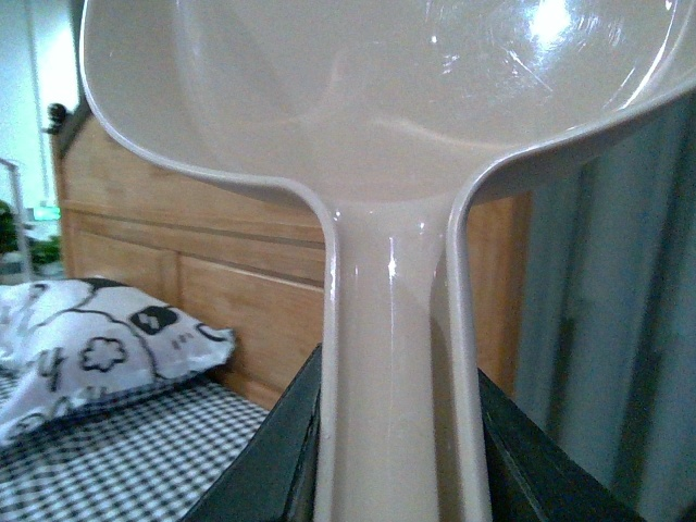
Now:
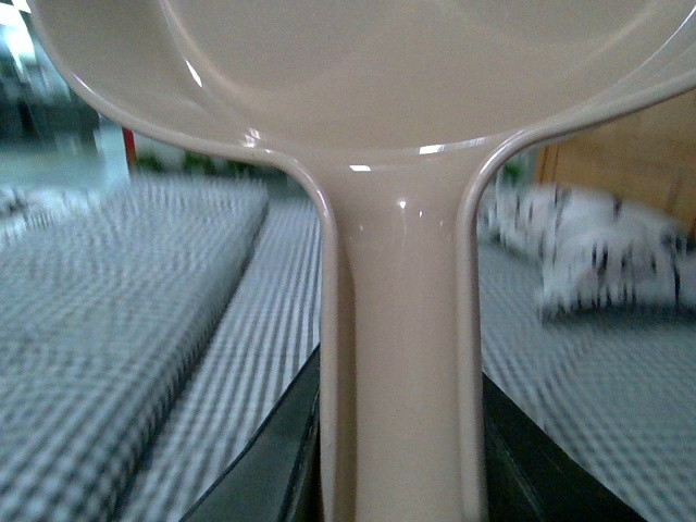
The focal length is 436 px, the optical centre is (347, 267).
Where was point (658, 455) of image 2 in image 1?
out of view
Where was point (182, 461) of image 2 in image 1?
out of view
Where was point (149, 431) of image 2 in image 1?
out of view
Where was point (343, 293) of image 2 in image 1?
moved
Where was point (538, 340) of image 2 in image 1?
hidden
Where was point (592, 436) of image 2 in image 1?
out of view
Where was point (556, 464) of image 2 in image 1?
on the gripper
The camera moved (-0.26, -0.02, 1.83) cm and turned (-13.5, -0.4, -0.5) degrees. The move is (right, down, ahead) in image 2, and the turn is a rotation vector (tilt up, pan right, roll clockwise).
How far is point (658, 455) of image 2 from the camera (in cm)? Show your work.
In image 1: out of view, so can't triangulate
Depth ≈ 50.4 cm
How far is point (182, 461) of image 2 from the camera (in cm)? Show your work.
In image 1: out of view, so can't triangulate
Depth ≈ 48.2 cm
